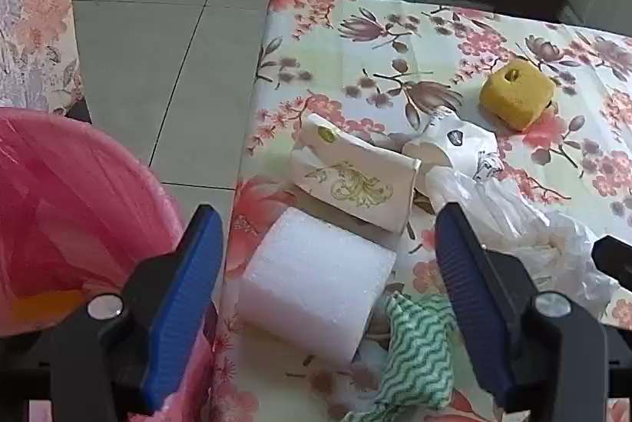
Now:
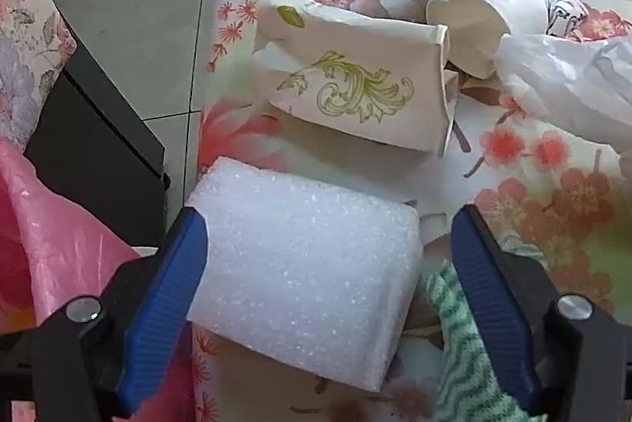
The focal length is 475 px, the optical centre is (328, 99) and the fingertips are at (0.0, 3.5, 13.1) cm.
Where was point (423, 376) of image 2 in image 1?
[372, 363]
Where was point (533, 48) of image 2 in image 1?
[447, 175]
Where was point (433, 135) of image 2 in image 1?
[399, 222]
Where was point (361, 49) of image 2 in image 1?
[365, 163]
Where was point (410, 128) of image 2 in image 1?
[385, 215]
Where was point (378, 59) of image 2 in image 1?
[375, 171]
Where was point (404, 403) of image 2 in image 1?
[359, 378]
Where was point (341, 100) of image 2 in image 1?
[346, 191]
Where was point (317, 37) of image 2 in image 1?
[339, 150]
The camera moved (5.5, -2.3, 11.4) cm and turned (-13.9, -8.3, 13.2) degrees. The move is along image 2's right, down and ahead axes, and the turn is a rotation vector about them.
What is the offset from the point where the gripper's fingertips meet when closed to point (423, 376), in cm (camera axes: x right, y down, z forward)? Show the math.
Match in image 1: (372, 363)
Lens distortion: large, but it mostly cancels out here
Corrected for the turn = (372, 363) rotated by (13.9, 8.3, -13.2) degrees = (478, 211)
Parallax in y = 211 - 376 = -165 px
Pixels from centre = 211 - 99 = 112 px
Depth = (focal length × move down - pixels from centre × move ahead) / parallax = (475 × (-2.3) - 112 × 11.4) / (-165) = (-1092.5 - 1276.8) / (-165) = -2369.3 / (-165) = 14.4 cm
Right of the camera ≈ 3.3 cm
Down from the camera ≈ 9.7 cm
From the fingertips = (right, down, depth) - fingertips = (3.3, 9.7, 14.4) - (0.0, 3.5, 13.1) = (3.3, 6.2, 1.3) cm
Is that point where the fingertips would close? no
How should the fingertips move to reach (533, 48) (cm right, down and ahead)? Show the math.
Match in image 1: (447, 175)
Lens distortion: too large to triangulate
Depth ≈ 15.5 cm
Right of the camera ≈ 7.2 cm
Down from the camera ≈ -1.8 cm
From the fingertips = (right, down, depth) - fingertips = (7.2, -1.8, 15.5) - (0.0, 3.5, 13.1) = (7.2, -5.3, 2.4) cm
Is that point where the fingertips would close? no
